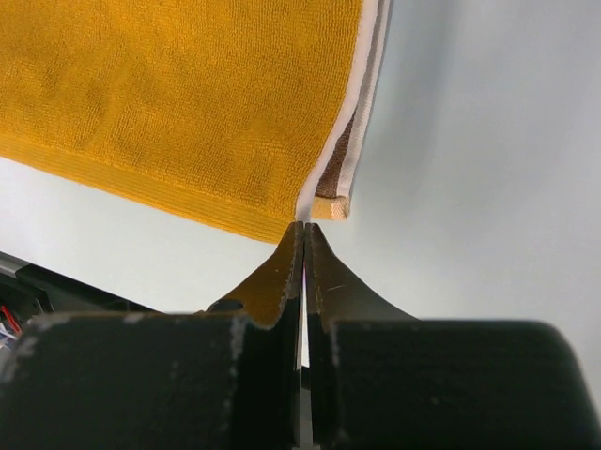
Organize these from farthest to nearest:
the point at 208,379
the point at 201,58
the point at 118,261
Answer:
the point at 118,261, the point at 201,58, the point at 208,379

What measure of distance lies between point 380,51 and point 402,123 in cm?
3.5

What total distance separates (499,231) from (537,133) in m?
0.05

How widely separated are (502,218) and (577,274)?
4.4 centimetres

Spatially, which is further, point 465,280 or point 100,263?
point 100,263

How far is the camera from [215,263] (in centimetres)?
27.3

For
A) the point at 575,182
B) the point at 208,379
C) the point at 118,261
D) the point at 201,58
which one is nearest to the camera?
the point at 208,379

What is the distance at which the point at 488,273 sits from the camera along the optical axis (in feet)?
0.65

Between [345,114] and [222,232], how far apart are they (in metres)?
0.13

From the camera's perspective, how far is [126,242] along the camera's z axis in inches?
11.96

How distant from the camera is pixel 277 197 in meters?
0.18

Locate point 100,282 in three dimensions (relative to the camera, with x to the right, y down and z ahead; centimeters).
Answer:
(-18.5, 6.8, 33.8)

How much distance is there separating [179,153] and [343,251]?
0.11 m

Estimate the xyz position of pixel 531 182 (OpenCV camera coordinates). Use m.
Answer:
(0.105, -0.012, 0.177)

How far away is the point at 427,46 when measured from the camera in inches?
6.80

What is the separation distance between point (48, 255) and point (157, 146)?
23.8cm

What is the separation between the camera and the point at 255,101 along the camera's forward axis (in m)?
0.19

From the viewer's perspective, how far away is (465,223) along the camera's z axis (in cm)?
19.5

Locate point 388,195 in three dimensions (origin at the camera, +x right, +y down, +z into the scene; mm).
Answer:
(45, -7, 205)

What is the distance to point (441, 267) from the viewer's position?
20.8 cm

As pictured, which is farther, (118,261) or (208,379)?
(118,261)

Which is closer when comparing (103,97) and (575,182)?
(575,182)

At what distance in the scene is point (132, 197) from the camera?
209mm
